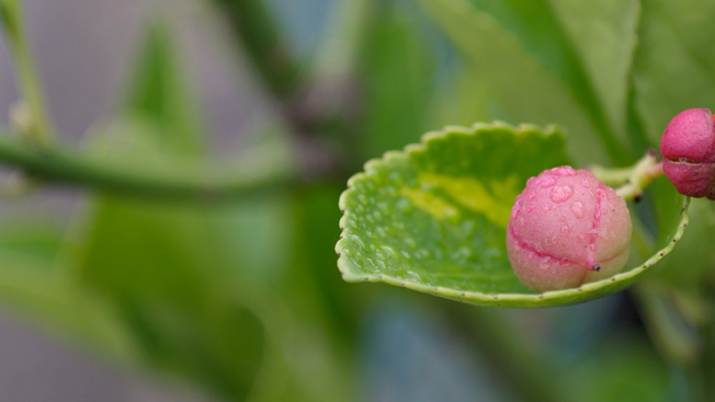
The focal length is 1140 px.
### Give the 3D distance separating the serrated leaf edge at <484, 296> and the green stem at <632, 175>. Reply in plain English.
From the serrated leaf edge at <484, 296> to the green stem at <632, 175> it is 1.8 centimeters.

